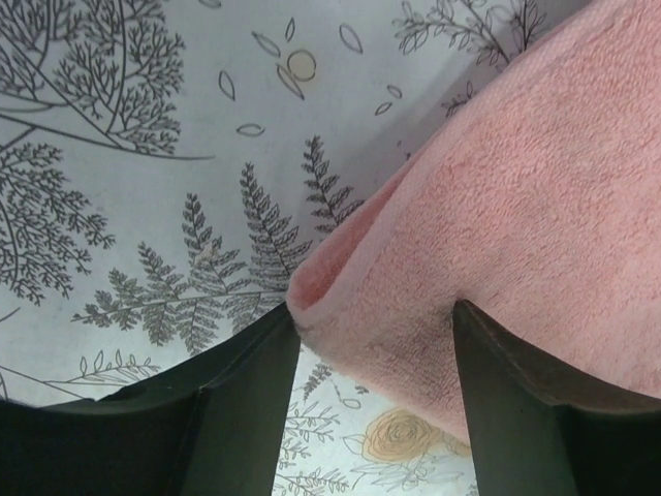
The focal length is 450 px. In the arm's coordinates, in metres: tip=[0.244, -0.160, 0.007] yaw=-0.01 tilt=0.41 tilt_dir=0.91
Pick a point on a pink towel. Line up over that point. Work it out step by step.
Pink towel: pixel (602, 207)
Going straight down, the gripper lands at: (376, 310)
Offset right in the picture ≈ 0.074 m
Offset up in the picture ≈ 0.032 m
Picture right, in the arm's axes = (cos(yaw), sin(yaw)) = (cos(-0.01), sin(-0.01)) = (1.000, -0.010)
Picture up, in the arm's axes = (-sin(yaw), cos(yaw)) = (0.010, 1.000)
Move = offset right · picture right + offset up · picture up = 0.074 · (1.000, -0.010) + 0.032 · (0.010, 1.000) = (0.074, 0.031) m
Target = tip + move = (0.244, -0.160) + (0.074, 0.031) = (0.318, -0.129) m
Length of the move = √(0.074² + 0.031²) = 0.080 m
Lined up already (within 0.02 m)? 0.080 ≥ 0.02, so no
